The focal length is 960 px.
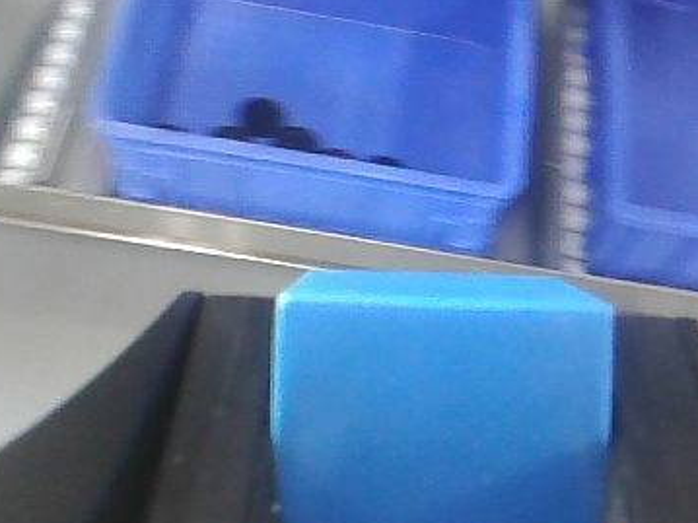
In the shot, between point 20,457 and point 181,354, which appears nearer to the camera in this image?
point 20,457

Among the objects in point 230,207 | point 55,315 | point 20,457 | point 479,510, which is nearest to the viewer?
point 20,457

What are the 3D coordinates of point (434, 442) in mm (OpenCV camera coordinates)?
(9, 18, 100)

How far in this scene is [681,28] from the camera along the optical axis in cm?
123.5

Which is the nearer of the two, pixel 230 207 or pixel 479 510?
pixel 479 510

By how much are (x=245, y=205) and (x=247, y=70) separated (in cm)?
20.9

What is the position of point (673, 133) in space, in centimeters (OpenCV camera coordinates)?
(38.9, -15.3, 111.5)

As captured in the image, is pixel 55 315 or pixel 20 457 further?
pixel 55 315

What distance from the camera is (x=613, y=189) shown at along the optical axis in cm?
92.7

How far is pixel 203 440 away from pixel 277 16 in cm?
107.6

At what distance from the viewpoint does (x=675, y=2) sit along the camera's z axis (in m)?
1.244

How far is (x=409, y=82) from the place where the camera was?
110.3cm

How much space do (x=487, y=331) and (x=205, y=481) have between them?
30 millimetres

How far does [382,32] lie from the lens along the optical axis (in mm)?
1121

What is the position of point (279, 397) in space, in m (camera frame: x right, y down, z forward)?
(-0.007, 0.013, 0.098)

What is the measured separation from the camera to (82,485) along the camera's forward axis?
0.079 metres

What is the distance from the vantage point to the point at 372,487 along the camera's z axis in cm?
10.1

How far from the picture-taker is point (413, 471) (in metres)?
0.101

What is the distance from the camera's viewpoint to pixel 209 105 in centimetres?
104.8

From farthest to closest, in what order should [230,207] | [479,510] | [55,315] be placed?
[55,315] > [230,207] > [479,510]

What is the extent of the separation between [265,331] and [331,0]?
1.065 meters

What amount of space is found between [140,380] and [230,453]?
0.039 ft
